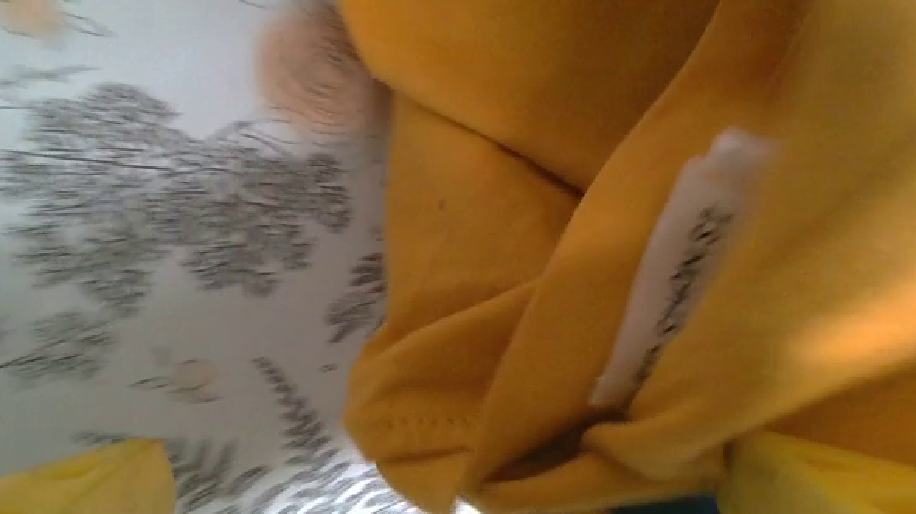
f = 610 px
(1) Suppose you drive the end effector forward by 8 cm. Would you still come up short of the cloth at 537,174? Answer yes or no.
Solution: no
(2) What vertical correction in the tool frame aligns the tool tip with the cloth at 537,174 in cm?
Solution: 2.6 cm up
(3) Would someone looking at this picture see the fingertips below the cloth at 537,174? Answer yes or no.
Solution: yes
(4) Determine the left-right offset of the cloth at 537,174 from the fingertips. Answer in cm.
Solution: 2.2 cm to the right
